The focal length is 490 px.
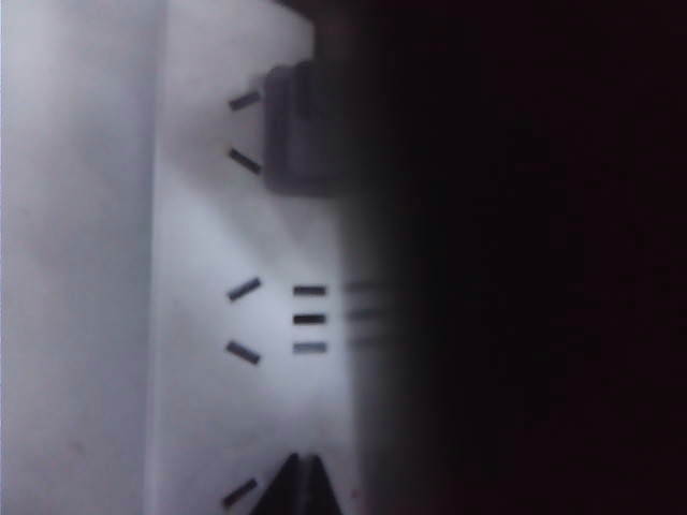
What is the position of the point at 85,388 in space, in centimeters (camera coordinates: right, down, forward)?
(-5.4, 2.6, 10.0)

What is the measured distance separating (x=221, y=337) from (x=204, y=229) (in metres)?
0.023

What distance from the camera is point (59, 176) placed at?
10.1 cm

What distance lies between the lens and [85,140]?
0.333 ft

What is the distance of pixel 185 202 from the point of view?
3.97 inches

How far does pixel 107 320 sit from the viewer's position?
100 mm

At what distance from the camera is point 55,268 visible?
10.0 centimetres

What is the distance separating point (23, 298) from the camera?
0.099 meters

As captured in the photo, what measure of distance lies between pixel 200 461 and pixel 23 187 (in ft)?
0.216

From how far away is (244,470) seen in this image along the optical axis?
98 millimetres

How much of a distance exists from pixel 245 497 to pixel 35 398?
47 mm

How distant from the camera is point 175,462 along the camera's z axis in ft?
0.315

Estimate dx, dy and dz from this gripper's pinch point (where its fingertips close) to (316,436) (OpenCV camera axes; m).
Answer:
(0.002, -0.001, 0.007)

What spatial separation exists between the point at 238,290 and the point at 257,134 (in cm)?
3.4

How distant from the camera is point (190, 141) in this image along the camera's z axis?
0.102 m

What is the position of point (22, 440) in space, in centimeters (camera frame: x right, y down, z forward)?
(-6.6, 3.7, 9.8)

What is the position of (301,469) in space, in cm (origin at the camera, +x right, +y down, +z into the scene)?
(-1.0, 4.0, 9.2)

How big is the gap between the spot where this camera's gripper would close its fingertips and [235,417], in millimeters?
16

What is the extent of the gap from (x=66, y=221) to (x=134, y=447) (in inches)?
1.89

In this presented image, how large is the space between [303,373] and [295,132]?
1.97 inches
